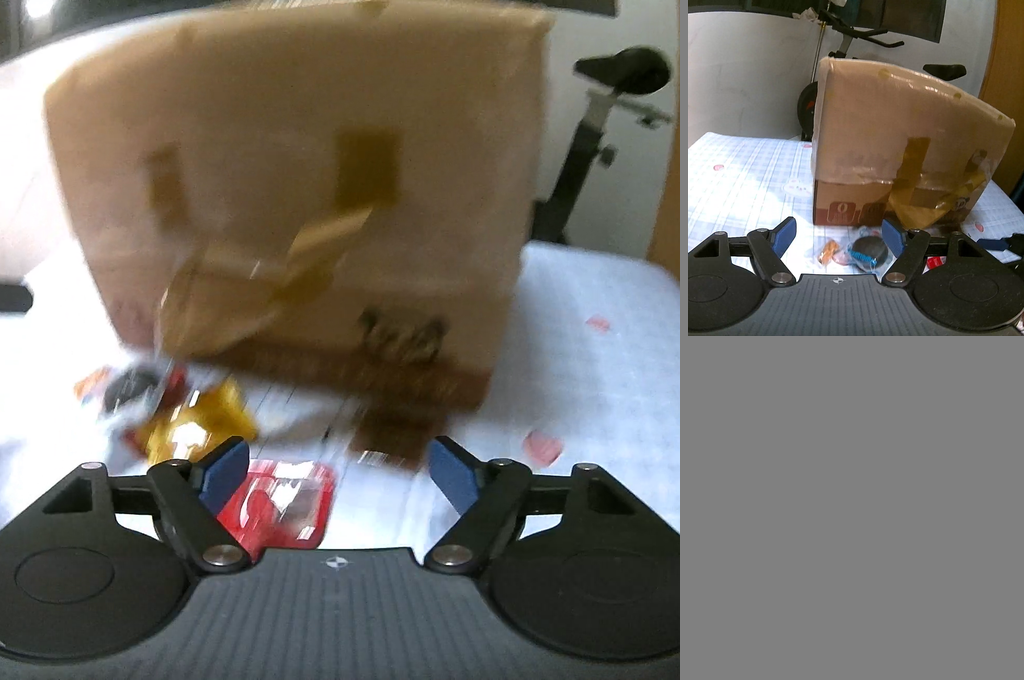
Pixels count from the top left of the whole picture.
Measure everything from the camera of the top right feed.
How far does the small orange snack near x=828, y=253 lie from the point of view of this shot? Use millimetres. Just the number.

231

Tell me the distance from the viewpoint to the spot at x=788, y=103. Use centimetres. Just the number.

130.4

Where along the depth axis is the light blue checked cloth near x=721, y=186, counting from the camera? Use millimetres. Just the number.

302

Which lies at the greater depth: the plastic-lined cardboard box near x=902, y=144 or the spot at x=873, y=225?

spot at x=873, y=225

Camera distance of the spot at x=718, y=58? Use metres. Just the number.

0.679

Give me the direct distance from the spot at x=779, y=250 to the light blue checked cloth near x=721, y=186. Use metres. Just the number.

0.300

